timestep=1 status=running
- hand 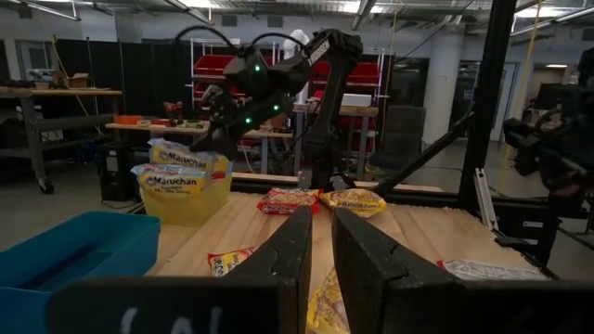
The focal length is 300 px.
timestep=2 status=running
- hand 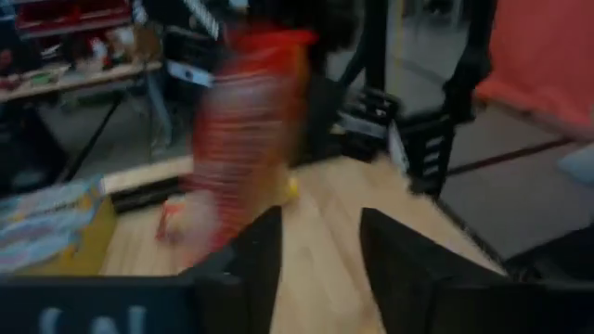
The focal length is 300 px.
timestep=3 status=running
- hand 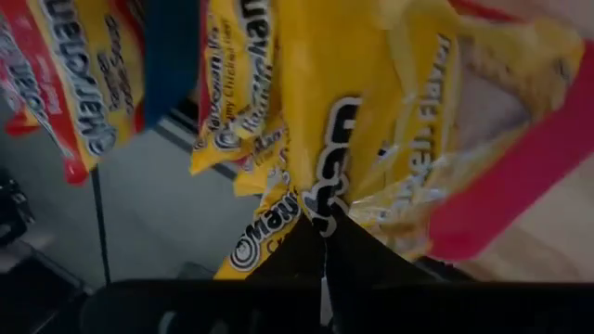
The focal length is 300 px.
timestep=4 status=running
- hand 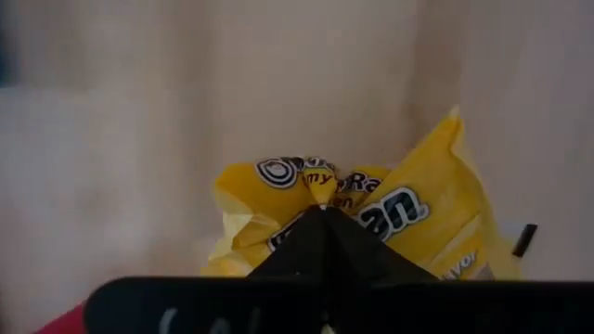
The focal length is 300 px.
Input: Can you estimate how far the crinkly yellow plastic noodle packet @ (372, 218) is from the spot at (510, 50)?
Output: ~9.6 cm
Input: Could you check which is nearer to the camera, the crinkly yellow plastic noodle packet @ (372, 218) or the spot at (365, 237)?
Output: the spot at (365, 237)
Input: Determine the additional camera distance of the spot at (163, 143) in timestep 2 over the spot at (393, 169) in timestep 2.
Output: ~208.1 cm
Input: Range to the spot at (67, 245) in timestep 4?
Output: ~21.5 cm
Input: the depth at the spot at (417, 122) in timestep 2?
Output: ~77.0 cm
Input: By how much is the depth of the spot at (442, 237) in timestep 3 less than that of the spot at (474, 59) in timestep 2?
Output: 44.1 cm
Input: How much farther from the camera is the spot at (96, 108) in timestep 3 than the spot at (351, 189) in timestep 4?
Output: 5.9 cm
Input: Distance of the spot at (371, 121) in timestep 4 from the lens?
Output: ~14.8 cm
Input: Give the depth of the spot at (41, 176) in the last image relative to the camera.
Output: ~19.8 cm
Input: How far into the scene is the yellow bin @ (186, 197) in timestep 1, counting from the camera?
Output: ~59.2 cm
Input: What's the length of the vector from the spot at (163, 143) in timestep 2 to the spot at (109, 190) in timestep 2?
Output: ~221.5 cm
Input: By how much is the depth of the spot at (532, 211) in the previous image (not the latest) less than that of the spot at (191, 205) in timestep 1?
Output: 40.5 cm
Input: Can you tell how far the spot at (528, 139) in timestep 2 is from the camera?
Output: ~222.8 cm
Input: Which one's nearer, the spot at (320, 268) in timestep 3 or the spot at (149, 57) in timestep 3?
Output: the spot at (320, 268) in timestep 3
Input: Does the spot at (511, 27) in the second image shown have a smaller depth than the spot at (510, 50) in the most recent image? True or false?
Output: false
